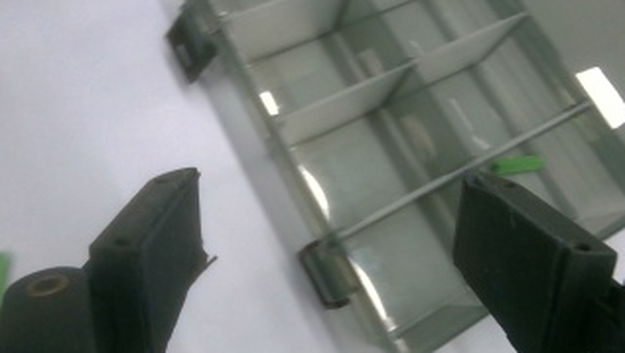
Determine whether the point at (320, 58) is positioned at a distance of less than 10 inches from the camera.
Yes

I'd like the distance from the camera to the point at (562, 81). I need it in inches. Just the number.
7.6

10 inches — is the point at (204, 196) closer than that to the camera?
Yes

Tell me which of the point at (525, 231) and the point at (115, 123) sits nearer to the lens.
point at (525, 231)

camera to the point at (529, 34) distance pls
I need it in inches. Just the number.
7.8

